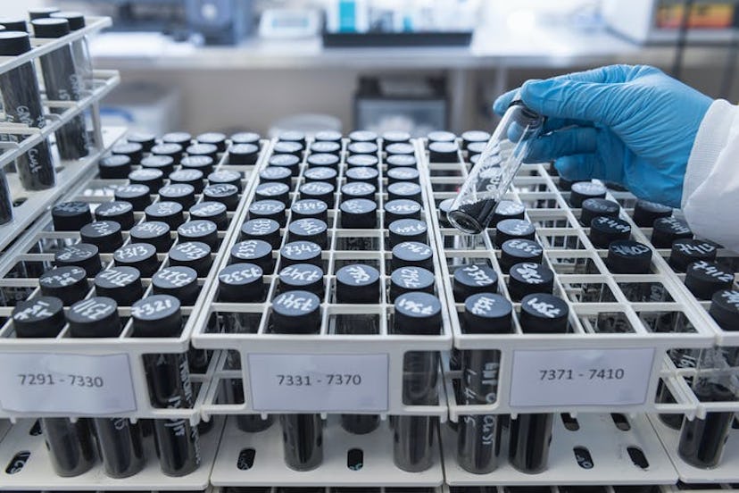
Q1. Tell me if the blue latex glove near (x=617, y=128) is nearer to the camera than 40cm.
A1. No

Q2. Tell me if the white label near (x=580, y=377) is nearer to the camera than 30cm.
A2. No

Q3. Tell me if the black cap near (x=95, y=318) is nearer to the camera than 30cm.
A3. No

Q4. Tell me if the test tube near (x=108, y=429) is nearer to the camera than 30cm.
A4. No

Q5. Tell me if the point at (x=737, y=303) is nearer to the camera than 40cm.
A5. No

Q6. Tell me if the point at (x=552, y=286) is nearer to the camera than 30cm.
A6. No

